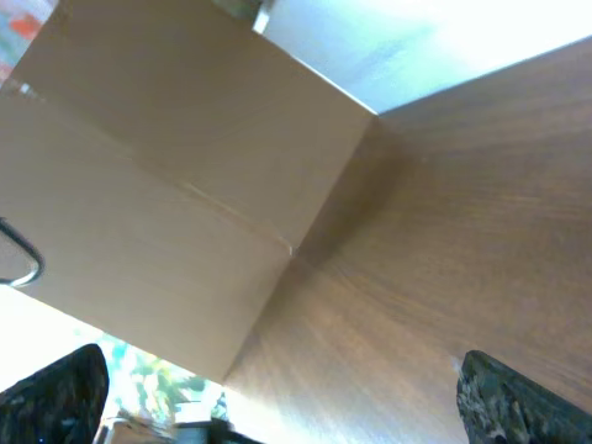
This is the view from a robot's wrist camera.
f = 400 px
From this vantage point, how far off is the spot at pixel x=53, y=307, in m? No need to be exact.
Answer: 0.90
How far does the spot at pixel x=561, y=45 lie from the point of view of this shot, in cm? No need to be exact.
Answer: 53
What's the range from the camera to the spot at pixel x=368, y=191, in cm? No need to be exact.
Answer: 83
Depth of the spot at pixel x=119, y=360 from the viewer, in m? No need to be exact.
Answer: 2.31
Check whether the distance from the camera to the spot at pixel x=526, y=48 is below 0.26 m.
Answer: No.
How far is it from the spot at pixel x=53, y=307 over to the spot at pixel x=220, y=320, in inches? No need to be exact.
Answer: 15
